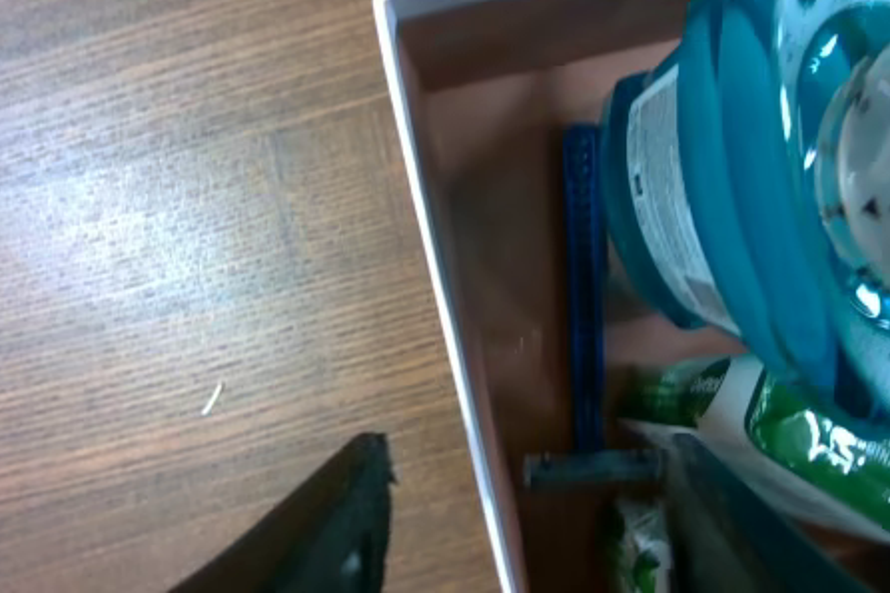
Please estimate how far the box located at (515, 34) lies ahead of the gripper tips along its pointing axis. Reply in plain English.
Something like 4.0 in.
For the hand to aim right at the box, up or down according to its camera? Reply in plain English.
Move the hand up.
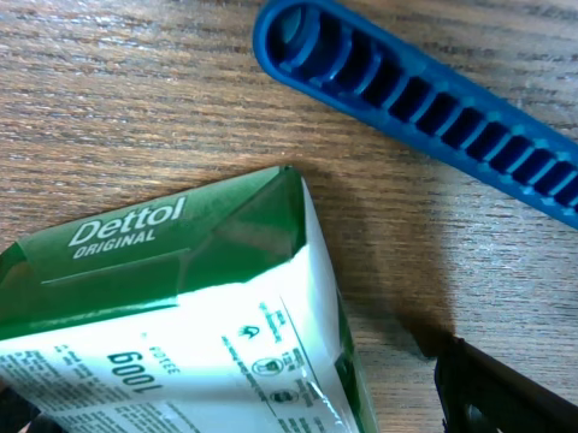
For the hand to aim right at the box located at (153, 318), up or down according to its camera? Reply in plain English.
Move the hand up.
